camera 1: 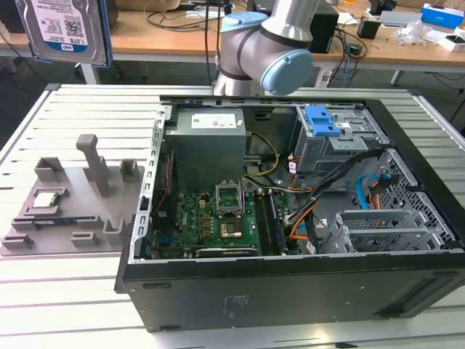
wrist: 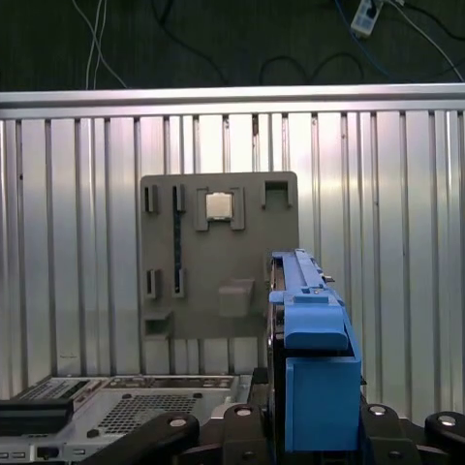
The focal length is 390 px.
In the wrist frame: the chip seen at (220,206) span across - 0.032 m.
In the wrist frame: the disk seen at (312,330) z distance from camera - 0.107 m.
